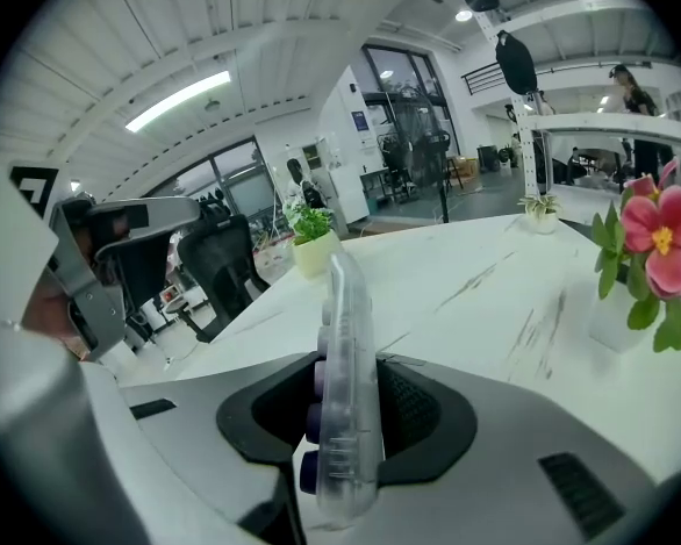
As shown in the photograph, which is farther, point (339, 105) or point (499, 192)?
point (339, 105)

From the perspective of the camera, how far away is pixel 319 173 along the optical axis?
9.106ft

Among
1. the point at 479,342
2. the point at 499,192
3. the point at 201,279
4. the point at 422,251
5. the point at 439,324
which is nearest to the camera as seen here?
the point at 479,342

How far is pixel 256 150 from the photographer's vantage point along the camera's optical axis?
278.9 cm

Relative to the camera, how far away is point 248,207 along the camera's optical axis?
10.125 feet

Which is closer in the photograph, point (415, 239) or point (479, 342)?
point (479, 342)

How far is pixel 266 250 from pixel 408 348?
3239 mm

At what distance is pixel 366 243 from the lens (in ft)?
1.541

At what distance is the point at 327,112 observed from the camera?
273.3 cm

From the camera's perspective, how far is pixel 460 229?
34.3cm

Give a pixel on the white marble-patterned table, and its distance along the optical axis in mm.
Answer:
[474, 280], 206 mm

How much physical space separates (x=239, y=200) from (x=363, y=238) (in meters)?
3.443

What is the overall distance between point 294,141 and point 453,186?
332.4 cm

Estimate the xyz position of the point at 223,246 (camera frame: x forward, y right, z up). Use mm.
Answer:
(858, -635, 136)

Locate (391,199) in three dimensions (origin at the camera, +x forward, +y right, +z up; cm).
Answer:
(360.4, 110.7, 161.7)

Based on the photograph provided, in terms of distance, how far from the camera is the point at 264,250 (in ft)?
10.025

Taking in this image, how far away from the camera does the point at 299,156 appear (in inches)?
100.21

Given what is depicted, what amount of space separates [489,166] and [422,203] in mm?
3945
